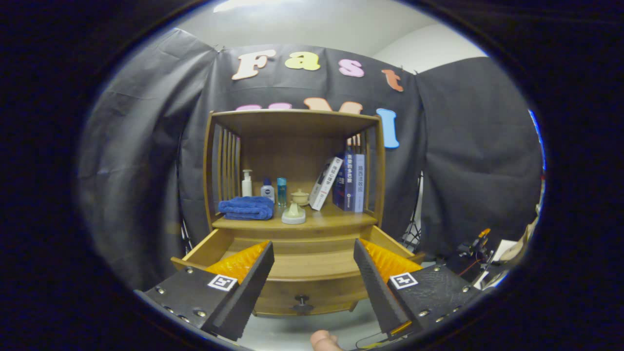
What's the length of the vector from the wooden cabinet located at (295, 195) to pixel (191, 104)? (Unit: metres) 0.856 metres
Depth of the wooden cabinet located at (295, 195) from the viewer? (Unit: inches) 27.3 inches
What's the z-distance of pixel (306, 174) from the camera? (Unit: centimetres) 80.7 centimetres
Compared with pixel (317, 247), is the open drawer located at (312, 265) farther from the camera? no
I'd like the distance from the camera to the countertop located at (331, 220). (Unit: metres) 0.520 metres
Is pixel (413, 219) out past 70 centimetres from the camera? yes
